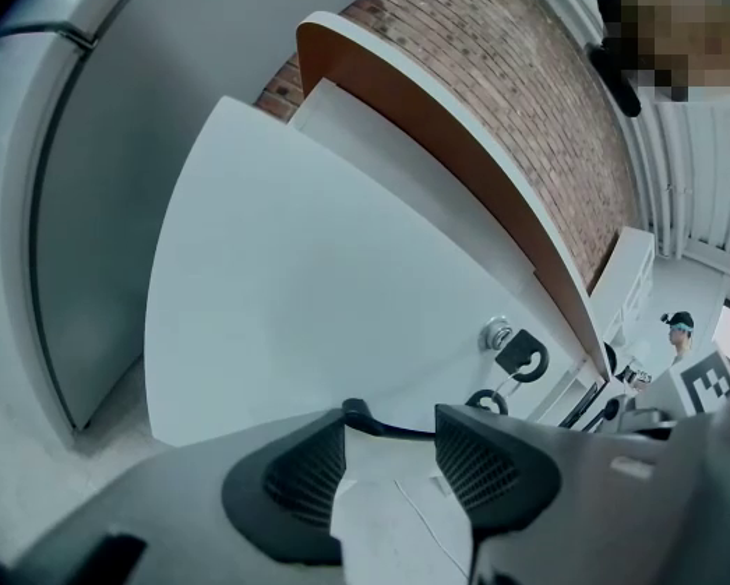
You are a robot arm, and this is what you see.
The camera is separated from the surface at 504,145 by 66.7 centimetres.
From the look of it, the surface at 524,253 is 21.7 centimetres from the camera.
The distance between the lens and the surface at 451,218 is 18.7 centimetres.
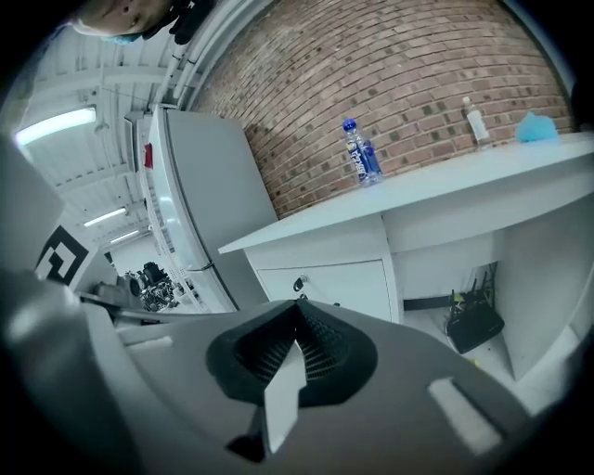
The camera is separated from the surface at 290,289 by 30.3 centimetres.
From the look of it, the surface at 317,113 is 59.7 centimetres from the camera.
The distance between the lens and the surface at 365,161 is 34.5 centimetres.
